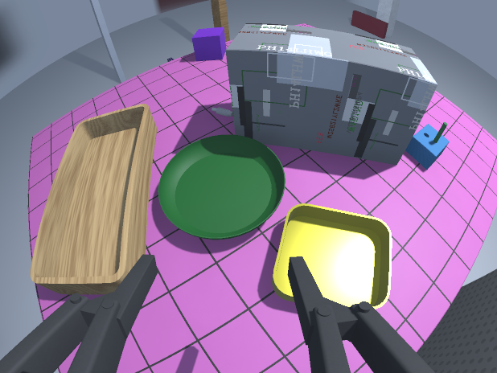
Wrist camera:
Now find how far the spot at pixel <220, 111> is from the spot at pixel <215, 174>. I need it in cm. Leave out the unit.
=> 12.5
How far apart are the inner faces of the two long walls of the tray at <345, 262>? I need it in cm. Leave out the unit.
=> 9.2
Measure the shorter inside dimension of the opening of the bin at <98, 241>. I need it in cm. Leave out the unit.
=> 12.1
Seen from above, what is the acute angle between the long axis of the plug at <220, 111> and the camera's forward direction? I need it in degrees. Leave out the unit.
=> 58
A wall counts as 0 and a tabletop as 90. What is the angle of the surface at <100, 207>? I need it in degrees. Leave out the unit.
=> 90
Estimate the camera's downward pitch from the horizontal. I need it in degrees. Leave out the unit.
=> 54
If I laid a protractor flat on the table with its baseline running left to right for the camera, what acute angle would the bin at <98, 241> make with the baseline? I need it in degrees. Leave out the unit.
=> 81
